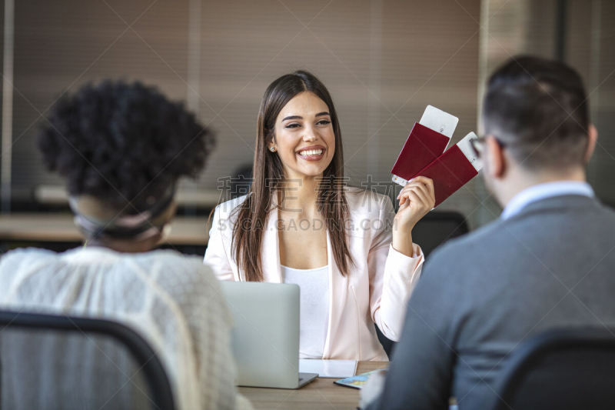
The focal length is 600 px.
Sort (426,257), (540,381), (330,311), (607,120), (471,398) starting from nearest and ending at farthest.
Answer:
(540,381) → (471,398) → (330,311) → (426,257) → (607,120)

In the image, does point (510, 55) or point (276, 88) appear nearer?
point (276, 88)

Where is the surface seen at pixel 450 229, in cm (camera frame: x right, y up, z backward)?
(60, -10, -254)

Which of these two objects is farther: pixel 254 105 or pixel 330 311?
pixel 254 105

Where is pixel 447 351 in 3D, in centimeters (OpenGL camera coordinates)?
(22, -23, -95)

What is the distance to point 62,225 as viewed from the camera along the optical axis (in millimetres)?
4434

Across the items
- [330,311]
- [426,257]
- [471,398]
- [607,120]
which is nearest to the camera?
[471,398]

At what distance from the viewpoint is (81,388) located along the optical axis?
85 cm

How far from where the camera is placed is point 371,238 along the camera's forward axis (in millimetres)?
2180

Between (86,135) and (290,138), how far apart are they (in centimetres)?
131

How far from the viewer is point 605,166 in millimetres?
4598

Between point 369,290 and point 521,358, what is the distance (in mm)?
1399

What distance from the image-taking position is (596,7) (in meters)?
4.65

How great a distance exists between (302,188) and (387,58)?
2.87 meters

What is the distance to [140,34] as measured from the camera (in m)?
4.79

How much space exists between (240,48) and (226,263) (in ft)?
9.84

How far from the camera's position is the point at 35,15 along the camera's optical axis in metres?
4.74

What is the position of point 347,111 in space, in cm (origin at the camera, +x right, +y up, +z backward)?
(32, 75, -484)

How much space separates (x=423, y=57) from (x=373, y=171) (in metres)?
1.00

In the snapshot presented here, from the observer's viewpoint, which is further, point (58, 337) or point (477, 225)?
point (477, 225)

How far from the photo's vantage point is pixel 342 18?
190 inches

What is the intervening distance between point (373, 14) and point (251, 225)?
10.3 ft

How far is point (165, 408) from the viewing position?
81 centimetres
